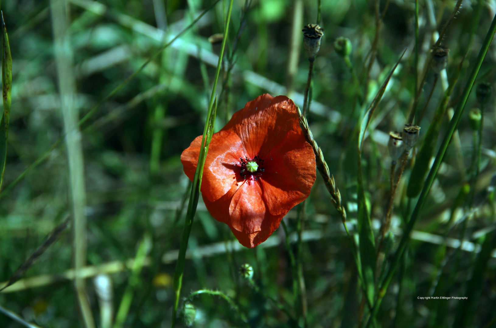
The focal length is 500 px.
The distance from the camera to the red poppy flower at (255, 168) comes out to 24.5 centimeters.
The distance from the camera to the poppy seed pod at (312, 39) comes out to 21.3 centimeters.
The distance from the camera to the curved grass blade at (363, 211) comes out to 23.2 centimeters.
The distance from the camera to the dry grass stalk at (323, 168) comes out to 19.8 centimeters.
